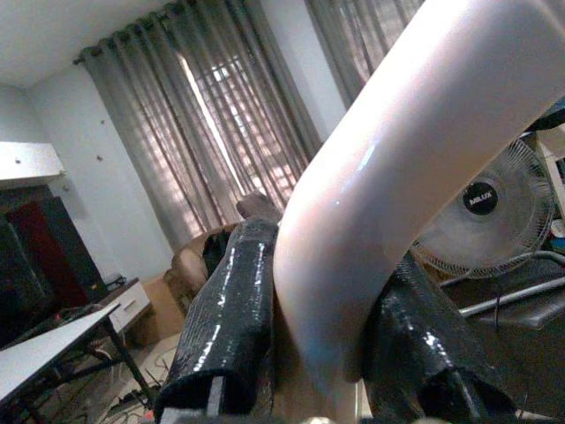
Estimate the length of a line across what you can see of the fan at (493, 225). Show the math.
Actual size ~ 38.9 cm
Edge pixels: (449, 271), (545, 172)
Size in the image = sqrt((545 - 449)**2 + (271 - 172)**2) = 138 px
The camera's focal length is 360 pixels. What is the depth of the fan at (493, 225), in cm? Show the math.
Distance from the camera = focal length * actual size / size in the image = 360 * 38.9 / 138 = 101.5 cm
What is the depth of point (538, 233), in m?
1.007
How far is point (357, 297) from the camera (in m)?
0.064
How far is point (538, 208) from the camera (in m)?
0.998
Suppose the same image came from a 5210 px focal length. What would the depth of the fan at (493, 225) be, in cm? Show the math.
Distance from the camera = focal length * actual size / size in the image = 5210 * 38.9 / 138 = 1468.6 cm
